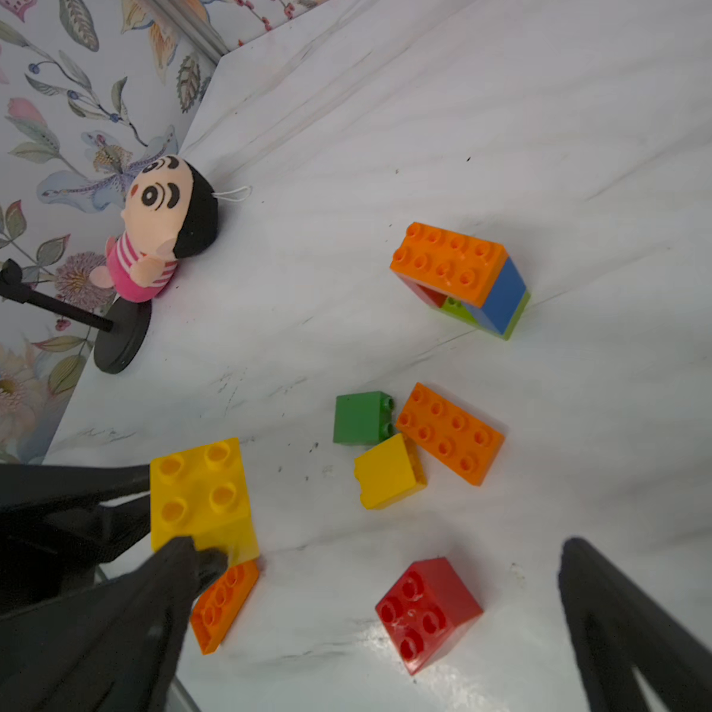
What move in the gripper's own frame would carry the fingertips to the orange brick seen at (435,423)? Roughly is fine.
Right by 34 mm; down by 64 mm; forward by 136 mm.
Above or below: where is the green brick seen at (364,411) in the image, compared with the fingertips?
Above.
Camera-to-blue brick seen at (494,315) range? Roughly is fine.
Approximately 222 mm.
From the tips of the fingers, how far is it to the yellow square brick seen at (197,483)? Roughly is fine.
Approximately 69 mm.
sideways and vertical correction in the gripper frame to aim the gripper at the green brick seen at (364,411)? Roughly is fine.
Left by 11 mm; down by 73 mm.
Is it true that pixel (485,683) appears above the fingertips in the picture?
No.
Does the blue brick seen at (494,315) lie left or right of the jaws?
Right.
